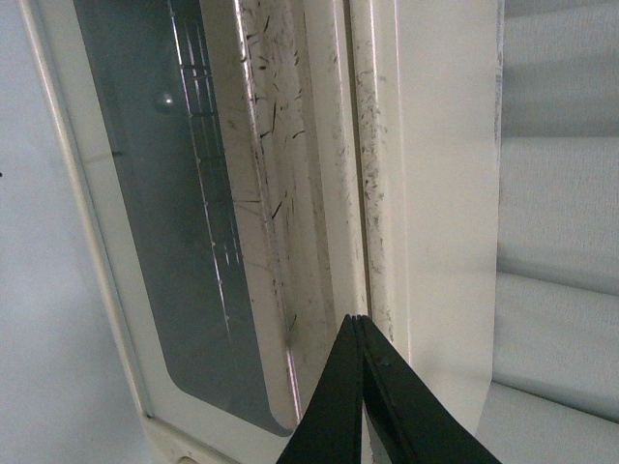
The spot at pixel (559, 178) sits 241 millimetres from the camera.
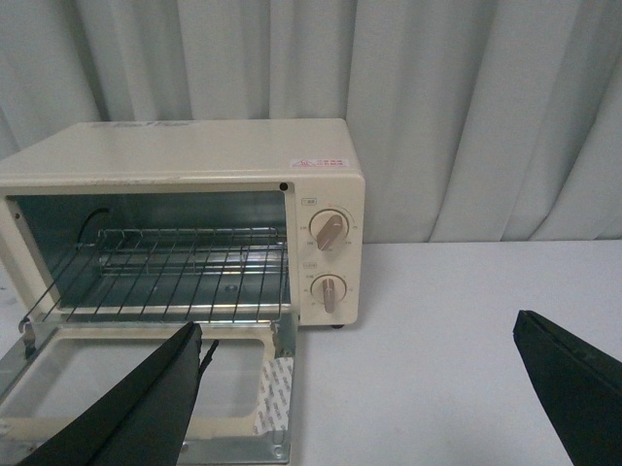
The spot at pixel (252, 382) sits 381 millimetres from the camera.
